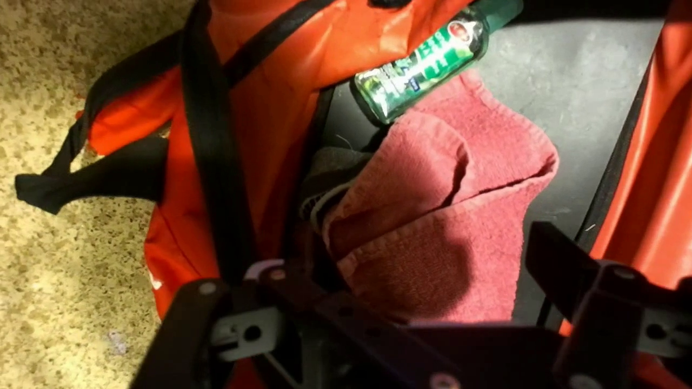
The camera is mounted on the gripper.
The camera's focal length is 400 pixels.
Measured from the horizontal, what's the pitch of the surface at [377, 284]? 27 deg
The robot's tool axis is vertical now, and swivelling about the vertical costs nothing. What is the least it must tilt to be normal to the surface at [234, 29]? 37 deg
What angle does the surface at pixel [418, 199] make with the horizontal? 8 deg
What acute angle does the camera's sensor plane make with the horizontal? 8 deg
